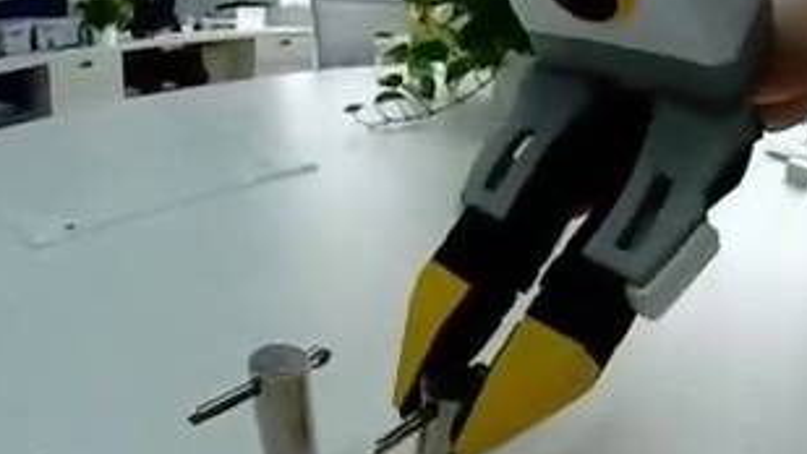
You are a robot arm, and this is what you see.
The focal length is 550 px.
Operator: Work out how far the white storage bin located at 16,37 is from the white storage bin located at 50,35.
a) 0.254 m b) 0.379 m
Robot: b)
